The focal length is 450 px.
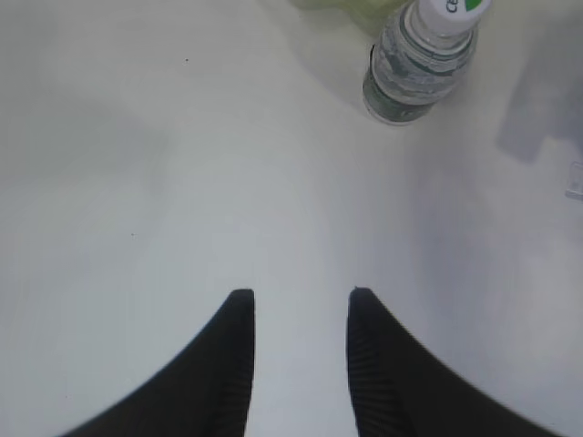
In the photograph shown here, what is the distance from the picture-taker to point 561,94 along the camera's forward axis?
376 mm

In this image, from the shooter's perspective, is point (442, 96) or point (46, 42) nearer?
point (442, 96)

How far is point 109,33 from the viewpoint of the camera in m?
0.409

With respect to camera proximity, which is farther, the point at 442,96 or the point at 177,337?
the point at 177,337

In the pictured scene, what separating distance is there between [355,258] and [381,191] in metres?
0.061

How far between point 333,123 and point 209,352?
1.066 ft

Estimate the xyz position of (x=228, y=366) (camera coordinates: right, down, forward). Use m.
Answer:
(-0.012, 0.030, 0.083)

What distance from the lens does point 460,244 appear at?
37.9 cm

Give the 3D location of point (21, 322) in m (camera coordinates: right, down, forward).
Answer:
(-0.245, 0.108, 0.410)

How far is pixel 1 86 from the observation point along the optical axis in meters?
0.417

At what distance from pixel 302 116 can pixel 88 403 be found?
1.046 feet

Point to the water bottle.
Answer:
(421, 59)

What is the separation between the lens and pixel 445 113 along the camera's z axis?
15.10 inches

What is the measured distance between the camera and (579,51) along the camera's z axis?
375mm

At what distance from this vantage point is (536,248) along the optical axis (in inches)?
14.74

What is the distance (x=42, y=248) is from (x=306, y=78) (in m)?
0.283

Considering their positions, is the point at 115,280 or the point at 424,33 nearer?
the point at 424,33

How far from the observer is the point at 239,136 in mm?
397
